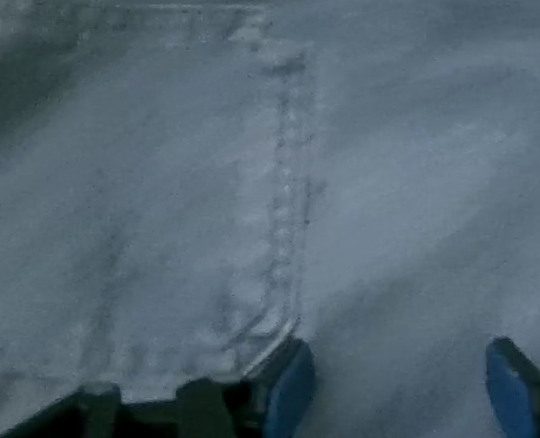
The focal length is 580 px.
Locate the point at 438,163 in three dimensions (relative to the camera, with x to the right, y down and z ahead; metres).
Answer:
(0.065, -0.022, 0.219)

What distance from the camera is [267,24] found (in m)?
0.243

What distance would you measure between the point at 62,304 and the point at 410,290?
134 mm

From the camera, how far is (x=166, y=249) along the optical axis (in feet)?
0.722

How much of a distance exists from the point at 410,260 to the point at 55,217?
0.468ft

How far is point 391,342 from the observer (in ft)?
0.674

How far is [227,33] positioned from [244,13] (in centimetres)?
1.3

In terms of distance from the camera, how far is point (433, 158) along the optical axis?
0.220m

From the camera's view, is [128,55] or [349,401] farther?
[128,55]

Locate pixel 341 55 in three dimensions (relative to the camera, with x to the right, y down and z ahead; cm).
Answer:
(2.9, -6.9, 23.6)

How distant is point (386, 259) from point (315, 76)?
81mm

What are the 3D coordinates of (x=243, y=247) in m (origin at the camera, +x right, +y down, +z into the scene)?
(-0.010, 0.010, 0.218)

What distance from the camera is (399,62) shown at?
23.3 cm

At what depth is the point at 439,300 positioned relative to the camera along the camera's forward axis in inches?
8.16

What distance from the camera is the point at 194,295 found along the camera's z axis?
21.6 cm

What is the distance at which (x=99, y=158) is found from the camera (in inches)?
9.16

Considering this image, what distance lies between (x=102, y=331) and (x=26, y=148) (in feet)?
0.277

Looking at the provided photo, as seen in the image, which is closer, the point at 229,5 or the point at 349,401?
the point at 349,401

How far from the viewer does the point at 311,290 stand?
212mm

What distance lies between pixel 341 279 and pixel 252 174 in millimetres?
53
